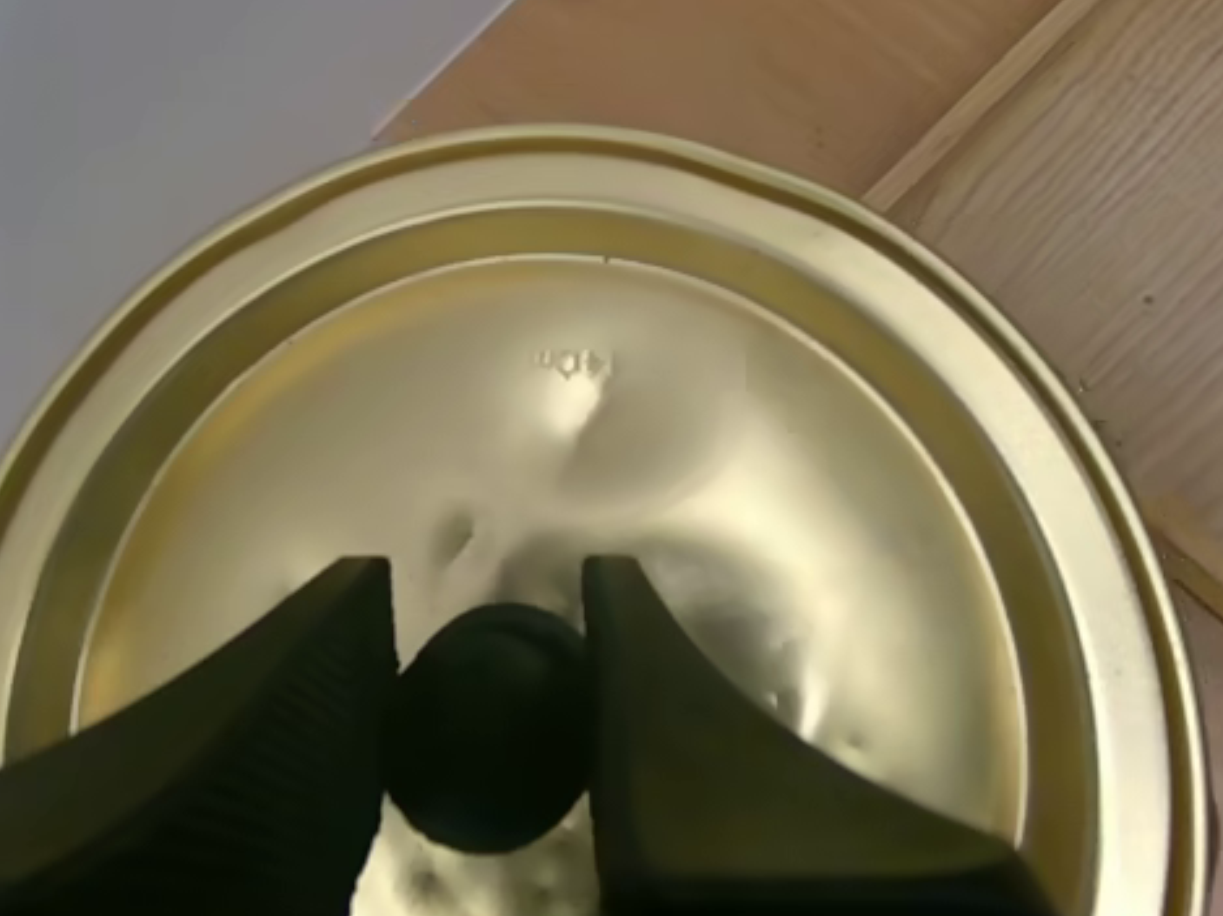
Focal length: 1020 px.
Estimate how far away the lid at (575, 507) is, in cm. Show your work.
Real size ≈ 15.3 cm
Edges: (28, 423), (1167, 598)
Apparent size = √((1167 − 28)² + (598 − 423)²) = 1152 px
Depth = focal length × real size ÷ apparent size = 1020 × 15.3 ÷ 1152 = 13.5 cm
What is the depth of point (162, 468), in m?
0.151
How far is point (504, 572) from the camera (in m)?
0.141
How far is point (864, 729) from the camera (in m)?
0.132
